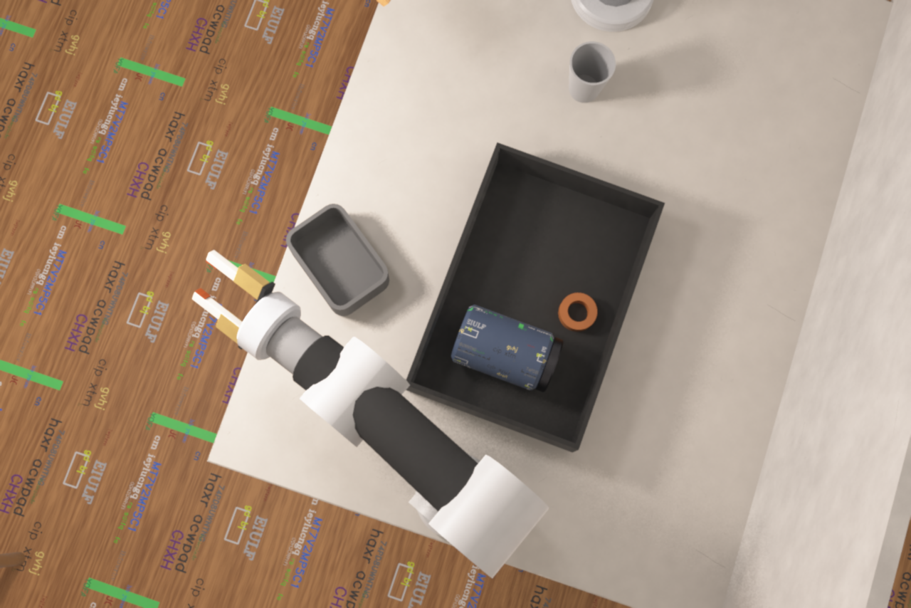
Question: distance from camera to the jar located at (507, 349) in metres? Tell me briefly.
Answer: Its depth is about 1.55 meters.

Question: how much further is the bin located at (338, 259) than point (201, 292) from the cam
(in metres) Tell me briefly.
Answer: The bin located at (338, 259) is farther by 0.24 meters.

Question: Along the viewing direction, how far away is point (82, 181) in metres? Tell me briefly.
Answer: I'd say 2.51 meters.

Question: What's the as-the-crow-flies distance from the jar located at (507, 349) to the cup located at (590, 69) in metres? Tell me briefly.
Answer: About 0.47 meters, straight-line.

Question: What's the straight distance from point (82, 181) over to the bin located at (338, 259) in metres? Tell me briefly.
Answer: Around 1.10 meters.

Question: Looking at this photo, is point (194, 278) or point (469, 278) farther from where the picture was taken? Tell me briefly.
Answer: The more distant is point (194, 278).

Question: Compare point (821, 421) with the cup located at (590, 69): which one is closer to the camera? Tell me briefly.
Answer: Looks like point (821, 421).

